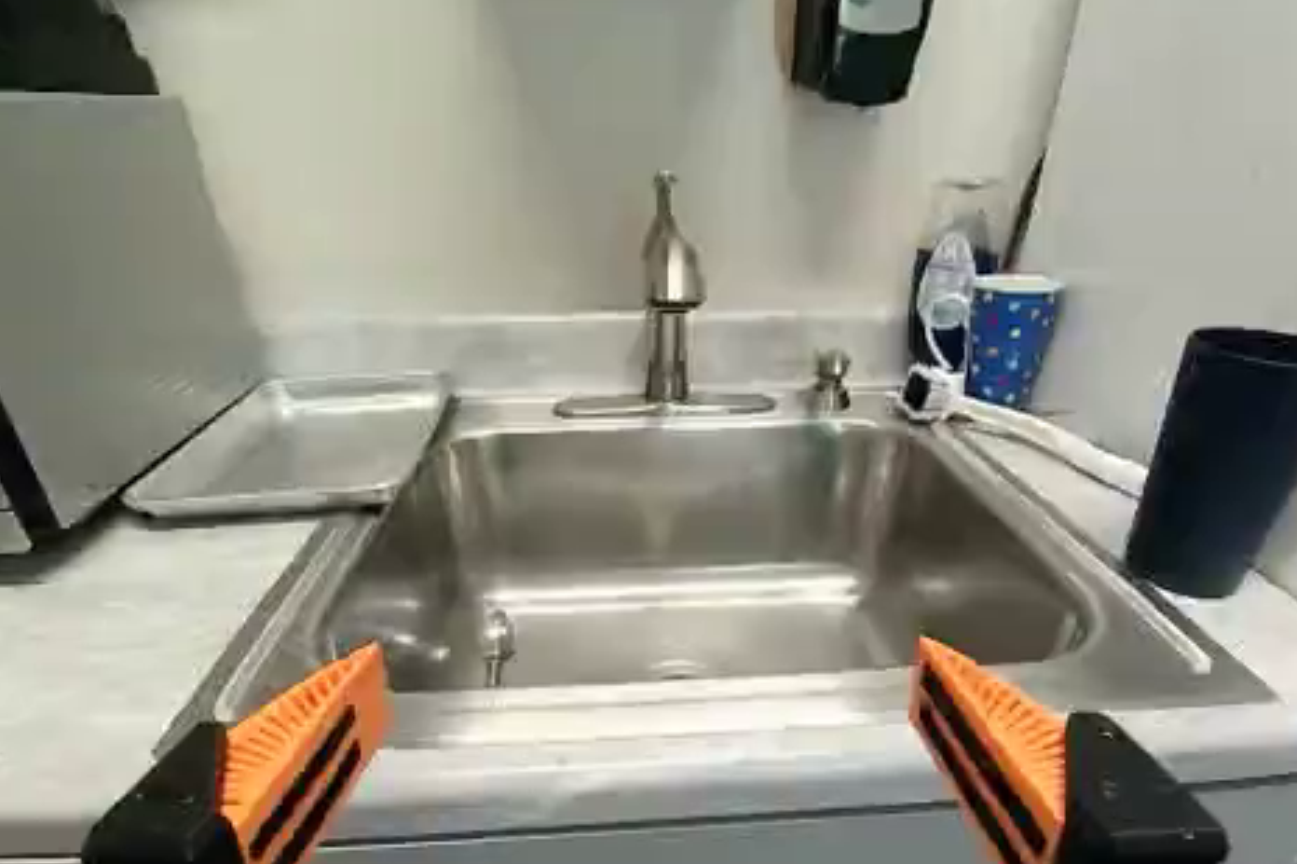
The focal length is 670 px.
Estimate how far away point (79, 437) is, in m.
0.53
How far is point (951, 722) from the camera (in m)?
0.16
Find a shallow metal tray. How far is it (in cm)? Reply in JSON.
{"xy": [292, 448], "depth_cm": 69.2}
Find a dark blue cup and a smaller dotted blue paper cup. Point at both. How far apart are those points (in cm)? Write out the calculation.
Dark blue cup: at (1242, 462), depth ≈ 41.3 cm
Smaller dotted blue paper cup: at (1007, 339), depth ≈ 70.6 cm
Difference in the image plane ≈ 15.0 cm
Depth difference = 70.6 - 41.3 = 29.3 cm
Distance = √(difference in the image plane² + depth difference²) = √(15.0² + 29.3²) = 32.9 cm
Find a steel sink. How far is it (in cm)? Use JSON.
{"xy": [689, 543], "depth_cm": 80.4}
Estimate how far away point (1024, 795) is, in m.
0.13
